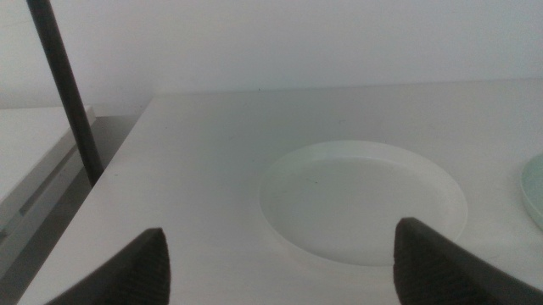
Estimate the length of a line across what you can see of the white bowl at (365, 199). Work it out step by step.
Physical size ~ 18.9 cm
Opposite edges: (260, 189), (466, 217)
Size in pixels = sqrt((466 - 260)**2 + (217 - 189)**2) = 208 px
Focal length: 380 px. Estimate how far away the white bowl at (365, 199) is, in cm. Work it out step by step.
Depth = focal length * physical size / size in pixels = 380 * 18.9 / 208 = 34.5 cm
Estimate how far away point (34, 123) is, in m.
0.568
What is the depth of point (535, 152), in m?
0.444
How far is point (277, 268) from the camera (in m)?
0.308
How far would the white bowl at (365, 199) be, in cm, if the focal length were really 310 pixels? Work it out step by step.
Depth = focal length * physical size / size in pixels = 310 * 18.9 / 208 = 28.2 cm
